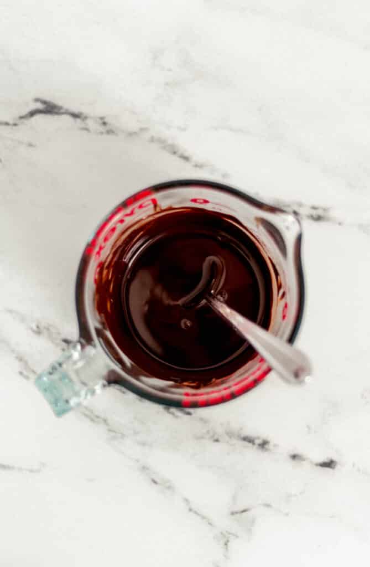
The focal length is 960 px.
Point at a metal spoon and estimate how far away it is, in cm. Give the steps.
Location: (248, 329)
Endpoints: (201, 280), (306, 380)
Size in the image = sqrt((306 - 201)^2 + (380 - 280)^2) = 145 px
Physical size: about 6.7 cm
Distance from the camera = focal length * physical size / size in the image = 960 * 6.7 / 145 = 44.4 cm
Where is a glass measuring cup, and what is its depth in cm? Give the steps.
Location: (98, 340)
Endpoints: (46, 397), (291, 214)
Size in the image = sqrt((291 - 46)^2 + (397 - 214)^2) = 306 px
Physical size: about 15.6 cm
Distance from the camera = focal length * physical size / size in the image = 960 * 15.6 / 306 = 48.9 cm
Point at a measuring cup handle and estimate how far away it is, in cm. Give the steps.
Location: (70, 379)
Endpoints: (50, 405), (94, 348)
Size in the image = sqrt((94 - 50)^2 + (405 - 348)^2) = 72 px
Physical size: about 3.6 cm
Distance from the camera = focal length * physical size / size in the image = 960 * 3.6 / 72 = 48.0 cm
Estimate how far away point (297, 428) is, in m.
0.561
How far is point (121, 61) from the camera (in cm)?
54.5
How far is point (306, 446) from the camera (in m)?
0.563
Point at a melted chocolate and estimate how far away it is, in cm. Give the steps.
Location: (170, 281)
Endpoints: (168, 379), (195, 209)
Size in the image = sqrt((195 - 168)^2 + (379 - 209)^2) = 172 px
Physical size: about 9.6 cm
Distance from the camera = focal length * physical size / size in the image = 960 * 9.6 / 172 = 53.6 cm
